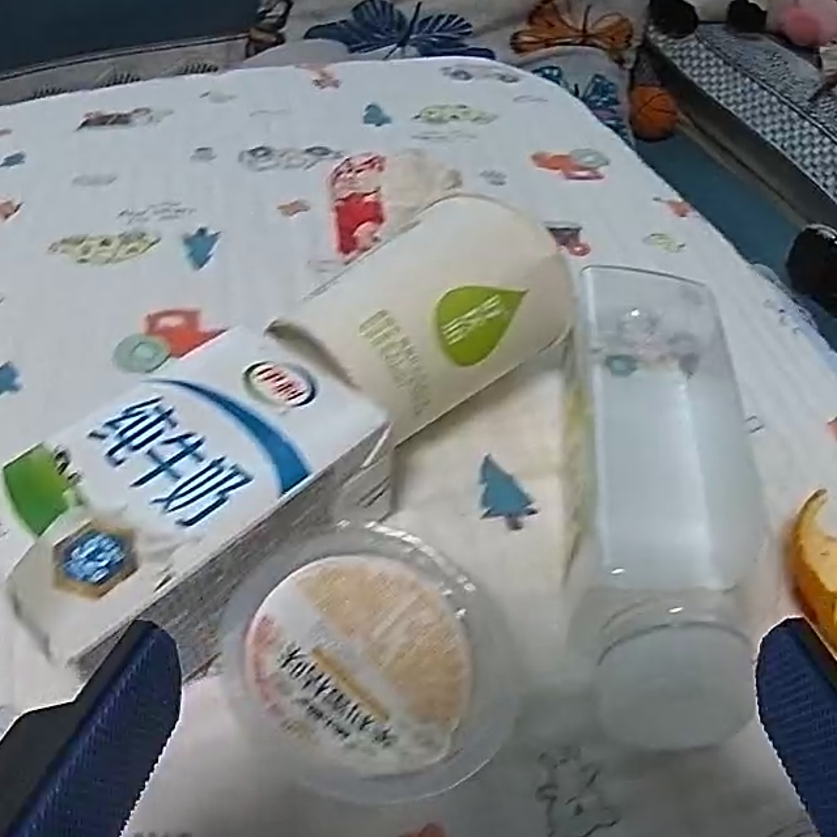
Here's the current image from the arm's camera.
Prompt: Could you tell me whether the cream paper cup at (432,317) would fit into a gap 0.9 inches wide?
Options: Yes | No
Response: No

